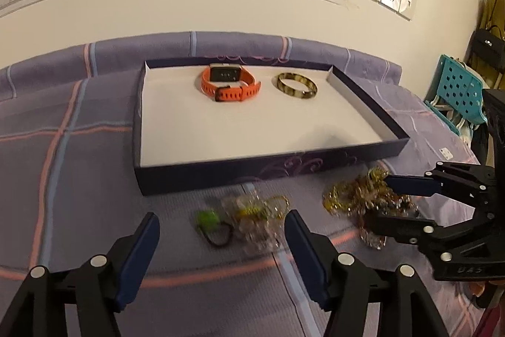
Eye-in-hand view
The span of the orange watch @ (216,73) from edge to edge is 70 millimeters.
